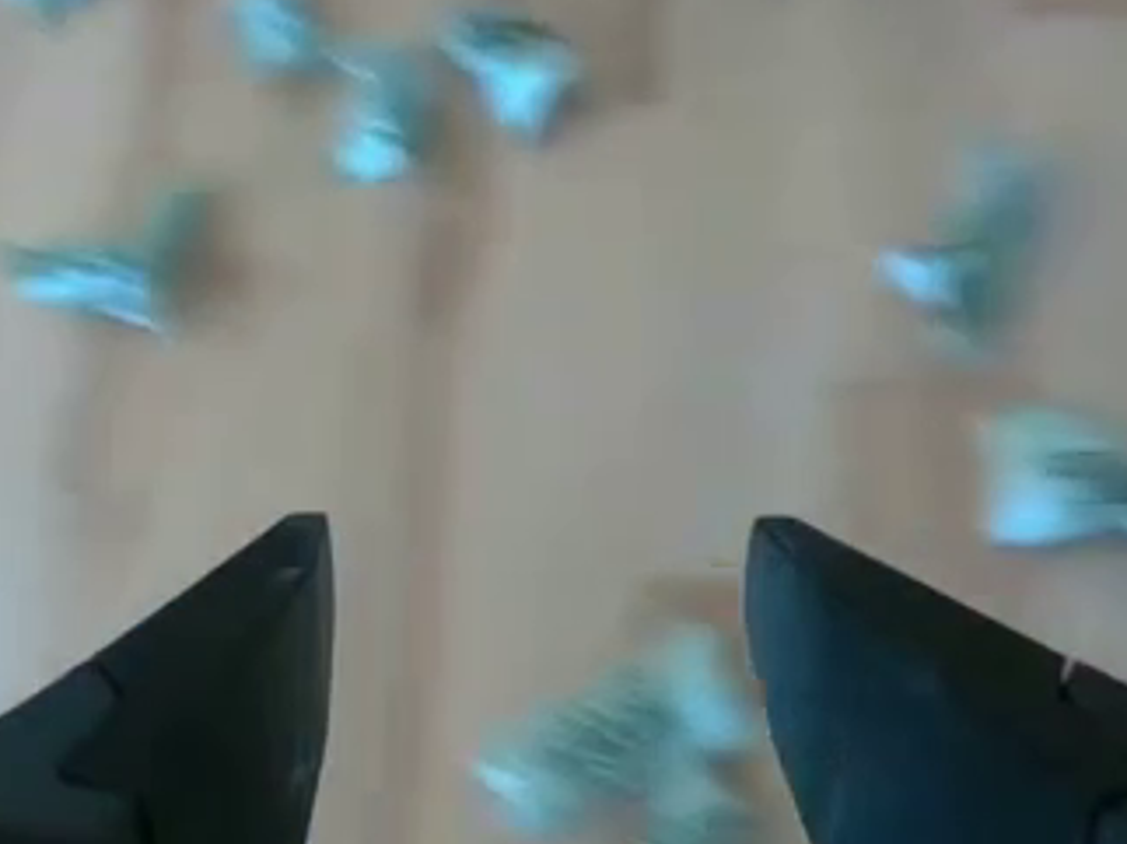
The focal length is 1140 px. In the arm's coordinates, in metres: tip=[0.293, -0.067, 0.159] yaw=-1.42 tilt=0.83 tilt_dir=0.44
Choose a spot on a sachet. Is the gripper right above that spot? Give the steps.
Sachet: pixel (624, 747)
Going straight down, the gripper lands at: (702, 750)
Offset right in the picture ≈ -0.017 m
Offset up in the picture ≈ 0.002 m
Picture right, in the arm's axes = (cos(yaw), sin(yaw)) = (cos(-1.42), sin(-1.42)) = (0.150, -0.989)
Picture up, in the arm's axes = (-sin(yaw), cos(yaw)) = (0.989, 0.150)
Move = offset right · picture right + offset up · picture up = -0.017 · (0.150, -0.989) + 0.002 · (0.989, 0.150) = (-0.001, 0.017) m
New position = tip + move = (0.293, -0.067) + (-0.001, 0.017) = (0.292, -0.050) m
Length of the move = √((-0.001)² + 0.017²) = 0.017 m
Lined up (within 0.02 m)? 0.017 < 0.02, so yes
